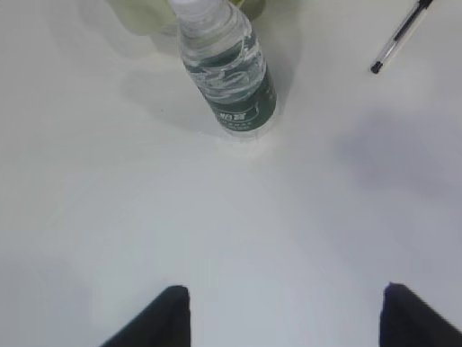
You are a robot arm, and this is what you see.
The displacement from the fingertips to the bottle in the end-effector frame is 1.5 inches to the left, 1.9 inches up and 8.7 inches forward.
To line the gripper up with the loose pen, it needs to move 4.5 inches to the right.
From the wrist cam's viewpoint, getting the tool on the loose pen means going up.
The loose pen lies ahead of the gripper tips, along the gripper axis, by 14.1 inches.
